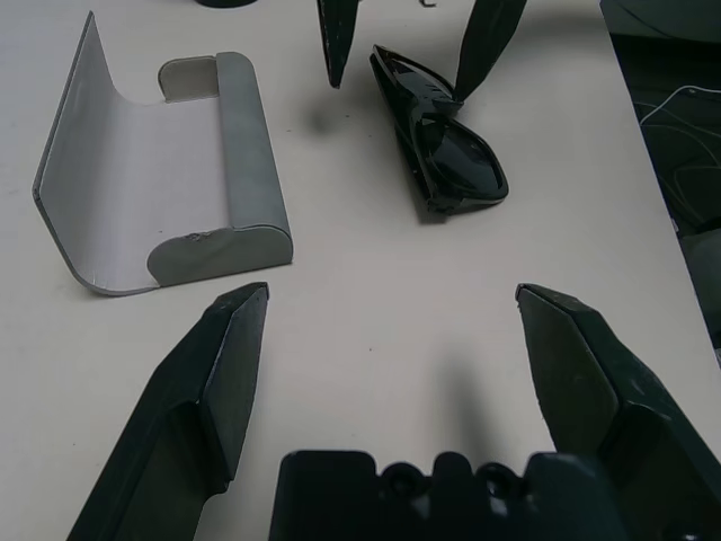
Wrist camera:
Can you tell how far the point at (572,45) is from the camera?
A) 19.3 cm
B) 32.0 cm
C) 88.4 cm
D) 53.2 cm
B) 32.0 cm
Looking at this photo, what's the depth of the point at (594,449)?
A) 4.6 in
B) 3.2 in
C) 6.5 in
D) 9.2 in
B) 3.2 in
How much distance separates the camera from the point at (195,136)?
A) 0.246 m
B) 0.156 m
A) 0.246 m
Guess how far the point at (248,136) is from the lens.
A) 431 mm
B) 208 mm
B) 208 mm
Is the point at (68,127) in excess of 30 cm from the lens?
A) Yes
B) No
B) No
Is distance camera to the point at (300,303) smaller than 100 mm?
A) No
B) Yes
A) No
